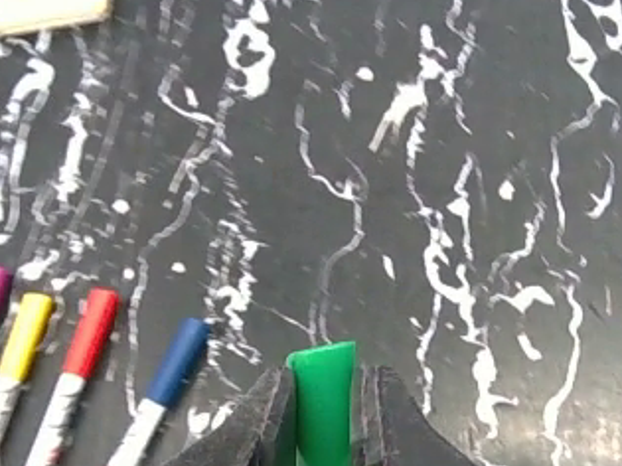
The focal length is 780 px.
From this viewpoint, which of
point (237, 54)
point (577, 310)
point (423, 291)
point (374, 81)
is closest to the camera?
point (577, 310)

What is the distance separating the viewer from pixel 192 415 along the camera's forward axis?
343 mm

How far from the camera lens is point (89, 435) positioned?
0.358m

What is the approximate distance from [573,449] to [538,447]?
0.52 inches

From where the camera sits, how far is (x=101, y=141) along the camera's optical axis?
41.0cm

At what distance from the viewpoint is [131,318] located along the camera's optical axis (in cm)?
37.0

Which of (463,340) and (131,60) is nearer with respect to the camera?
(463,340)

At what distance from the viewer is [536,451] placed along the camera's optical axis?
11.34 inches

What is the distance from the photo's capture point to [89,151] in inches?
16.17

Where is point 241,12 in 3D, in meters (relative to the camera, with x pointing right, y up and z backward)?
(-0.034, 0.111, -0.405)

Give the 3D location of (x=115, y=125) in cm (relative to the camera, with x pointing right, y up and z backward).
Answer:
(-9.9, 5.4, -41.0)

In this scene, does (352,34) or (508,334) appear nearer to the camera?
(508,334)

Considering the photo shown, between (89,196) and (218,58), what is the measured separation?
0.311 feet

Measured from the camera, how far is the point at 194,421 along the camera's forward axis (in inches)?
13.48

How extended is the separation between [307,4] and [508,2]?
9.9 cm

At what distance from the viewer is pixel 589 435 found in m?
0.283

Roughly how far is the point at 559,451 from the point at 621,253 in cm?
8.2

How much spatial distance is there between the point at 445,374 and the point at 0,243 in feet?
0.793

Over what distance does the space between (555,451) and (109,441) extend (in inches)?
7.77

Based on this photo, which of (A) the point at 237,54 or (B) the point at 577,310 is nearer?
(B) the point at 577,310

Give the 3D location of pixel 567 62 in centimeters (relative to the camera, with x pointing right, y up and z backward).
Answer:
(11.1, 7.4, -33.5)

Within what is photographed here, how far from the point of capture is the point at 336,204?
35.1 cm

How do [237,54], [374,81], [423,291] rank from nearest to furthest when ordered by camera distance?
[423,291] → [374,81] → [237,54]
